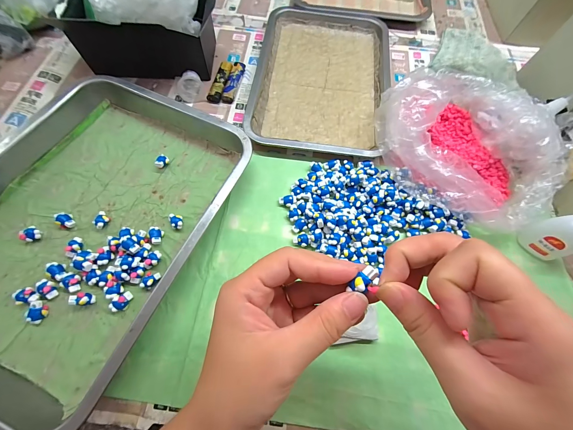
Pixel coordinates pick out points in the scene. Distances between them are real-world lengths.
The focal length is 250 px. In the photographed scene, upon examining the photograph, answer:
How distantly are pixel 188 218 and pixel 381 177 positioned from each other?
25.3cm

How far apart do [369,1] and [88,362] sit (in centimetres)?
72.2

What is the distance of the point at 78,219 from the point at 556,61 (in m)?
0.70

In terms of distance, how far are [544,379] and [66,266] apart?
1.278 feet

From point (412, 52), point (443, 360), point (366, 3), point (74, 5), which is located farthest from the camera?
point (366, 3)

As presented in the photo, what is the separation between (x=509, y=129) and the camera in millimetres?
302

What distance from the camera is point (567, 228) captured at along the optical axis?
0.27 m

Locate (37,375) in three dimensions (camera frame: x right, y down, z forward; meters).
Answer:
(-0.236, 0.152, 0.238)

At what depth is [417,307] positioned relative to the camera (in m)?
0.13

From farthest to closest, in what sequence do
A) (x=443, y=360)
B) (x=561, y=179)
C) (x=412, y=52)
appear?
(x=412, y=52), (x=561, y=179), (x=443, y=360)

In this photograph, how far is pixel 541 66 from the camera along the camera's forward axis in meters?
0.40

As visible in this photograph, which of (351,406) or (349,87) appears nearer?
(351,406)

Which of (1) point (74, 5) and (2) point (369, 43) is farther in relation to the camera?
(2) point (369, 43)

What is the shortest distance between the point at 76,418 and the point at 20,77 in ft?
1.47

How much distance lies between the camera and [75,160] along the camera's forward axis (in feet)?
1.07

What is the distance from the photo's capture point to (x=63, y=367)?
0.24 m

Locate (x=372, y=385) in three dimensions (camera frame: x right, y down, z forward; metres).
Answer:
(0.084, 0.167, 0.246)

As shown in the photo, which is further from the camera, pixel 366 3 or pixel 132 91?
pixel 366 3

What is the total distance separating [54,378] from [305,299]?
0.26 m

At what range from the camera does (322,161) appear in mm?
347

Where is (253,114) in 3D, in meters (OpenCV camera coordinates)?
(-0.048, -0.144, 0.360)

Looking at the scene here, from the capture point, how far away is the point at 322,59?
43.5 centimetres

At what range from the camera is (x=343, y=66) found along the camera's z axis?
0.43m
